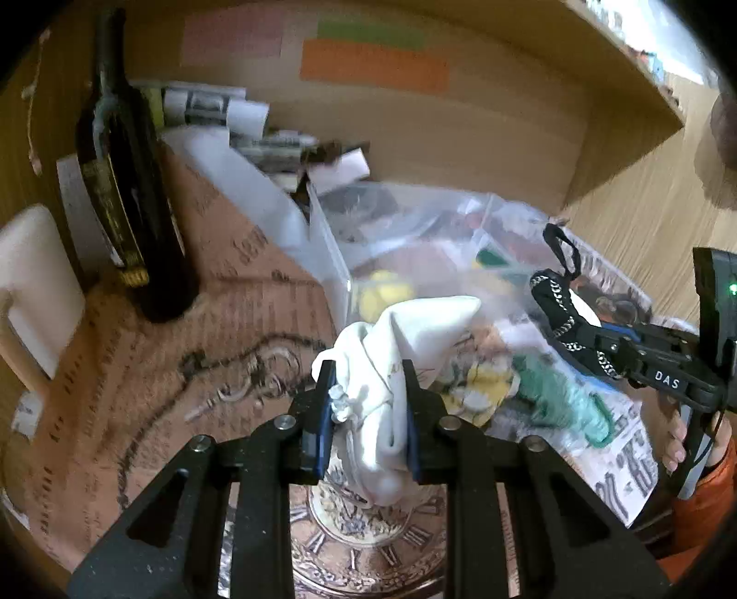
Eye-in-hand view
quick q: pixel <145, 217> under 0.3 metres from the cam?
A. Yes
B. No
A. Yes
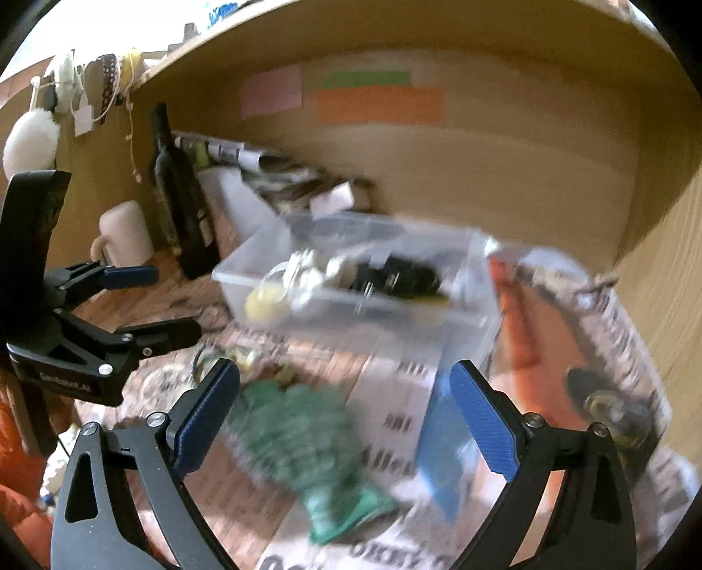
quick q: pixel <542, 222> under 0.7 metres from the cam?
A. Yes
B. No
A. Yes
